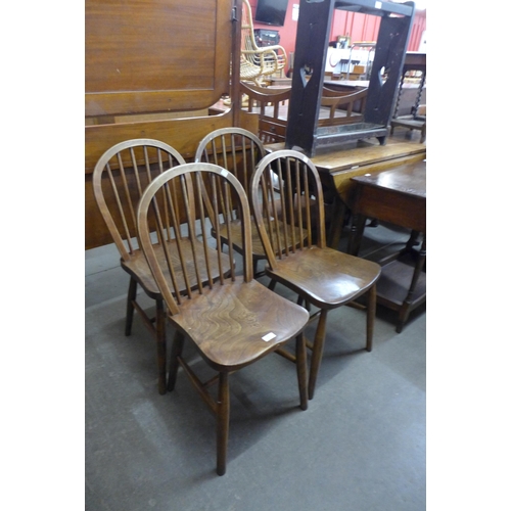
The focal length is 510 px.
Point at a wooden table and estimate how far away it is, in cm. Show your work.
Pixel: (404, 213)
Edges: (389, 170), (400, 331)
Span in pixels = sqrt((400 - 389)**2 + (331 - 170)**2) = 161 px
Real span ~ 68.2 cm
Depth = focal length * real span / span in pixels = 510 * 68.2 / 161 = 216.0 cm
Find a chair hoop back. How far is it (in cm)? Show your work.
Pixel: (129, 184)
Edges: (113, 241), (145, 138)
Span in pixels = sqrt((145 - 113)**2 + (241 - 138)**2) = 108 px
Real span ~ 41.3 cm
Depth = focal length * real span / span in pixels = 510 * 41.3 / 108 = 195.0 cm
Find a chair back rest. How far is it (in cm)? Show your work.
Pixel: (191, 230)
Edges: (177, 313), (197, 163)
Span in pixels = sqrt((197 - 177)**2 + (313 - 163)**2) = 151 px
Real span ~ 52.1 cm
Depth = focal length * real span / span in pixels = 510 * 52.1 / 151 = 176.0 cm
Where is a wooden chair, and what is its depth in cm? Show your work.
Pixel: (223, 300)
Edges: (180, 166), (223, 472)
Span in pixels = sqrt((223 - 180)**2 + (472 - 166)**2) = 309 px
Real span ~ 98.8 cm
Depth = focal length * real span / span in pixels = 510 * 98.8 / 309 = 163.1 cm
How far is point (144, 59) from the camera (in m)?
1.883
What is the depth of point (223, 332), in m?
1.538
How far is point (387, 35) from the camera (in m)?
2.388
